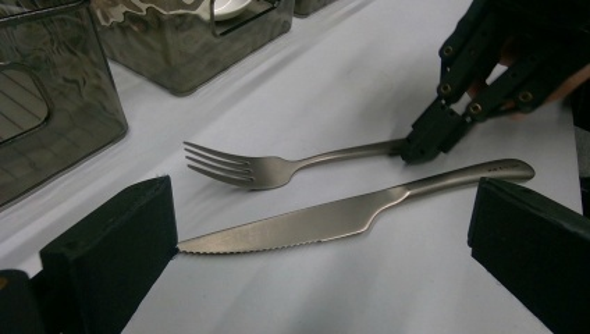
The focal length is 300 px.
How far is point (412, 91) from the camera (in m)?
0.259
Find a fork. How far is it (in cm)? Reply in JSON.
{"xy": [256, 173], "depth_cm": 17.5}
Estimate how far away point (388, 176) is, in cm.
19.2
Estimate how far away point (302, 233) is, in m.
0.157
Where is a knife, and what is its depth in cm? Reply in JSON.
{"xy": [337, 219], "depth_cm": 16.5}
